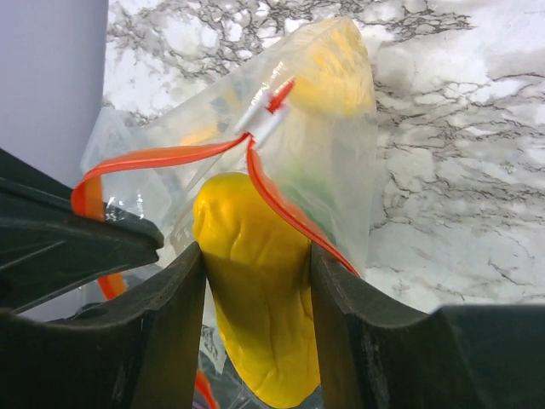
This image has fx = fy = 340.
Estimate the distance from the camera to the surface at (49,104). approx. 57.2 cm
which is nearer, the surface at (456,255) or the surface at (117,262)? the surface at (117,262)
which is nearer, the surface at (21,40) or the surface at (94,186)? the surface at (94,186)
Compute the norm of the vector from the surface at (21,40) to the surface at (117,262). approx. 57.1 cm
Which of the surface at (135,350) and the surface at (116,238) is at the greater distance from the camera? the surface at (116,238)
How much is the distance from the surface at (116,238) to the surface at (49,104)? approx. 57.6 cm
